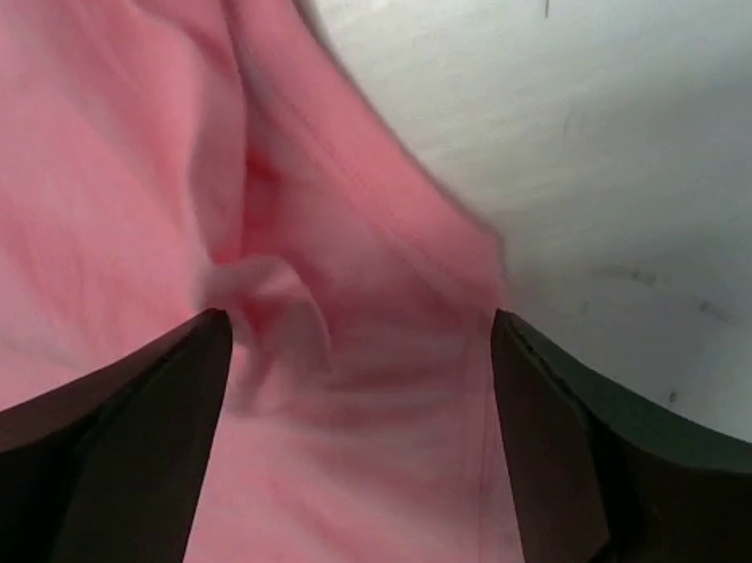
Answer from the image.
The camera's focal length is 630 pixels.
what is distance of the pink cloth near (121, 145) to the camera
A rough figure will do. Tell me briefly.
About 6 inches from the camera.
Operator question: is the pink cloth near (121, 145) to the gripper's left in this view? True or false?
true
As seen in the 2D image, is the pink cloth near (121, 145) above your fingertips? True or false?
True.
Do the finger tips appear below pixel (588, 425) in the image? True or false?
False.
